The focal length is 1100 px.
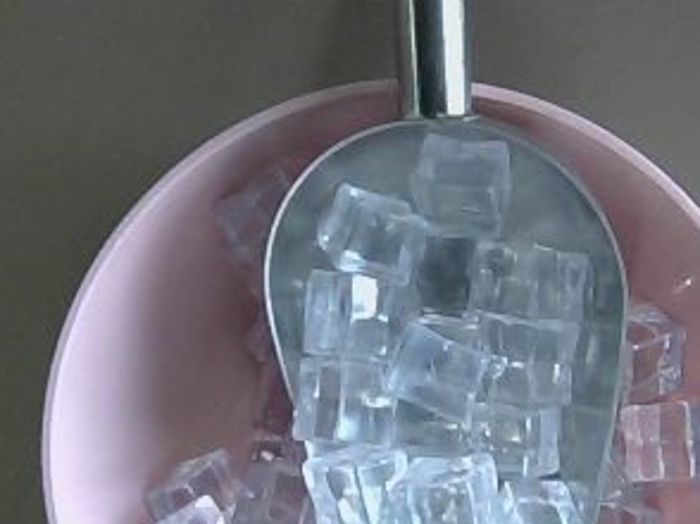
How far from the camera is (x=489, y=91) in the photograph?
0.293 m

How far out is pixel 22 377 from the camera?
405 millimetres

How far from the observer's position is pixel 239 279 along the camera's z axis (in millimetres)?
357

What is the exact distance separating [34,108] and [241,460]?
0.150 m

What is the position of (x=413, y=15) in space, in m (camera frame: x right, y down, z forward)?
(0.016, -0.060, 0.274)

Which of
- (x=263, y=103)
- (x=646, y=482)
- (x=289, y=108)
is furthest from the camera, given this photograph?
(x=263, y=103)

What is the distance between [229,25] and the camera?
1.332ft

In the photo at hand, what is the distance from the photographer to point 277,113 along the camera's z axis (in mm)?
300

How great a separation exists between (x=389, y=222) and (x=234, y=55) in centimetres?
12.9

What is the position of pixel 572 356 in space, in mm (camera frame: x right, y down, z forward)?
(61, 25, 295)

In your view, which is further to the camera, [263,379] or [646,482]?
[263,379]

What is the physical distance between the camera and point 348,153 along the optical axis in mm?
289

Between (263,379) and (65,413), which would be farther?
(263,379)

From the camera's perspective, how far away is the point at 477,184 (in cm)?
29.7

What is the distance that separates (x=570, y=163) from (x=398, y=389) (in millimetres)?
78

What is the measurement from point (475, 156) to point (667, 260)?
0.216 feet

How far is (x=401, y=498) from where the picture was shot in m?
0.296

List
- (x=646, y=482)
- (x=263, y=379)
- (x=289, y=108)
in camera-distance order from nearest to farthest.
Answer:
1. (x=289, y=108)
2. (x=646, y=482)
3. (x=263, y=379)

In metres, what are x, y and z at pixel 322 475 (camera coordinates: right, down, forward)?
(-0.008, 0.059, 0.303)

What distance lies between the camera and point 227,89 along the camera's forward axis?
404 millimetres

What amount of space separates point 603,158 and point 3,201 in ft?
0.739

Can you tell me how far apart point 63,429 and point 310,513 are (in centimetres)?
7.7

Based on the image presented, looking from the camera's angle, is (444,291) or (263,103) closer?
(444,291)
